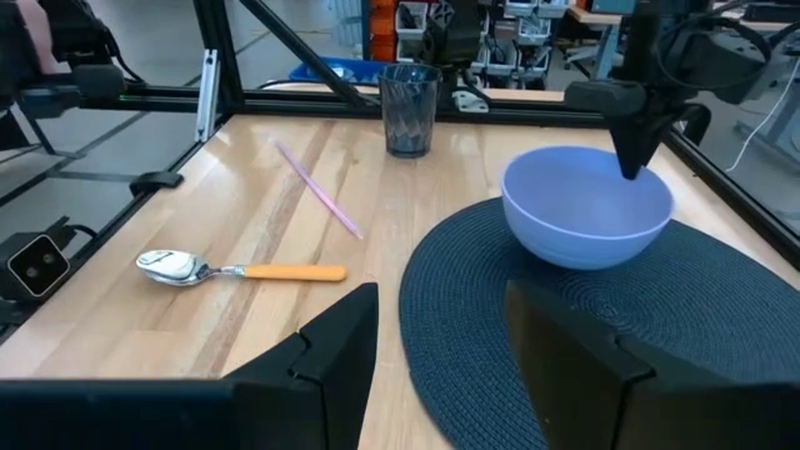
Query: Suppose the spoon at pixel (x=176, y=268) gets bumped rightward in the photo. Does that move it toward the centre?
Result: yes
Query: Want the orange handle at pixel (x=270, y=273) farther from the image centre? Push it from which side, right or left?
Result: right
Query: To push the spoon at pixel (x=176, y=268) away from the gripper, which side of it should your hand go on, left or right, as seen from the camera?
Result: right
